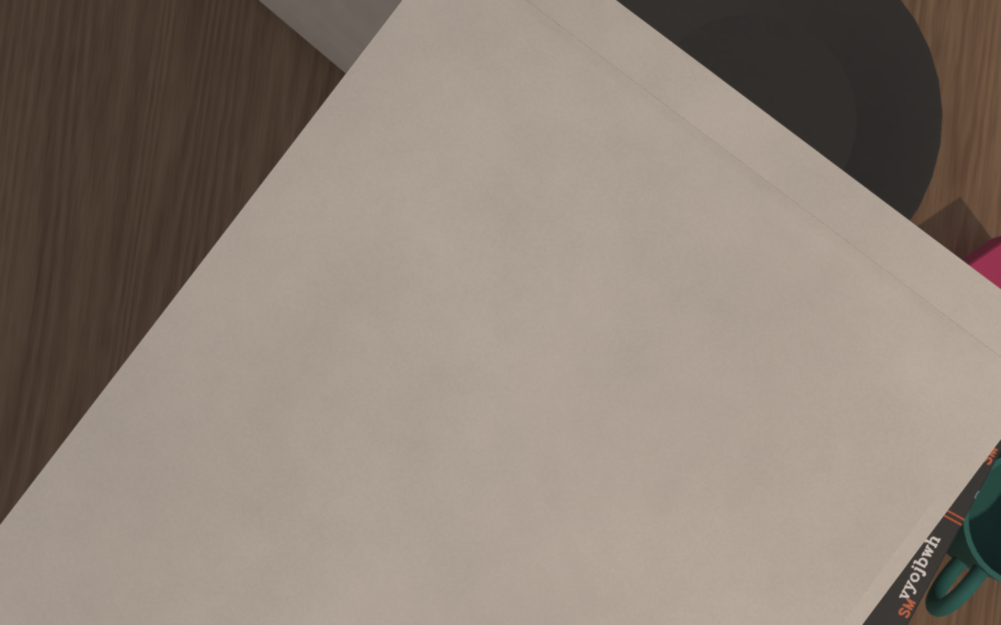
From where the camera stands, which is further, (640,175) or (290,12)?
(290,12)

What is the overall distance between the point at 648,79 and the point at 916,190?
0.64m

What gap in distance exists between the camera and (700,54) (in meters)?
1.04

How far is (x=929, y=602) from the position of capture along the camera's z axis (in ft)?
3.25

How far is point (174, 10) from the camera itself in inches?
41.19

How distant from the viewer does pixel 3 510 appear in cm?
103.6

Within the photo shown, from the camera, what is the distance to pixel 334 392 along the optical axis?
1.357ft

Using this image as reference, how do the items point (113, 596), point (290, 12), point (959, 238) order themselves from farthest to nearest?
point (959, 238), point (290, 12), point (113, 596)

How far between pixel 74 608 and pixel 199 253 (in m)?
0.64

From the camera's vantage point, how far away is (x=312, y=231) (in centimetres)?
41.5

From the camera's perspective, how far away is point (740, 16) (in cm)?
104.2

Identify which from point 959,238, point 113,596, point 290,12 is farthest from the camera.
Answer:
point 959,238

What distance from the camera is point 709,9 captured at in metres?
1.04

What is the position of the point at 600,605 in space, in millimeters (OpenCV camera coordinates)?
(24, 71, 412)

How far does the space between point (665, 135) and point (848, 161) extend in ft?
2.13

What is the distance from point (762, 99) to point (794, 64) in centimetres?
2.9

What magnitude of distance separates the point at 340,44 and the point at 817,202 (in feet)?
1.76

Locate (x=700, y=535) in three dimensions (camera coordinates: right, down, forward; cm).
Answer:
(4.8, 5.4, 41.2)

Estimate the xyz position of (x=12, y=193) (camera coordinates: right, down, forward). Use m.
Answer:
(-0.297, -0.073, 1.042)

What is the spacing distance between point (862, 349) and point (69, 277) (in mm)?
718

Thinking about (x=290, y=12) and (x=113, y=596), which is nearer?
(x=113, y=596)

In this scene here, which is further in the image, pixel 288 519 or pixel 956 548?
pixel 956 548

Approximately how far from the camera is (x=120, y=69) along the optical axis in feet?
3.43
